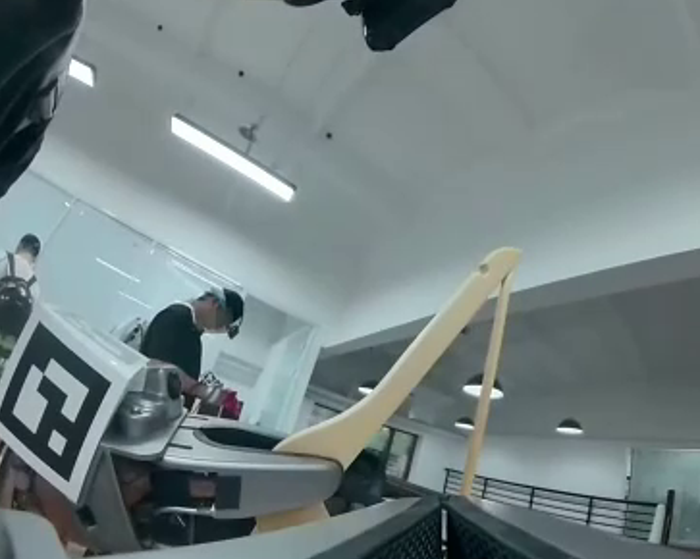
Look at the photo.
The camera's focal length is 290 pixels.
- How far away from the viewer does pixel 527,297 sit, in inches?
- Its depth is about 57.9 in.
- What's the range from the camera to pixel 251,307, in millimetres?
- It's 4089 mm away.
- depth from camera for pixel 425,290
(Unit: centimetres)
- Maybe 237.4 cm.
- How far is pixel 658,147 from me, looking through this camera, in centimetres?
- I'd estimate 109.1 cm.
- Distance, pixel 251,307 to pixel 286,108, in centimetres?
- Straight line: 242.2 cm.
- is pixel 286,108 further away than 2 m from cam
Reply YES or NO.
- YES
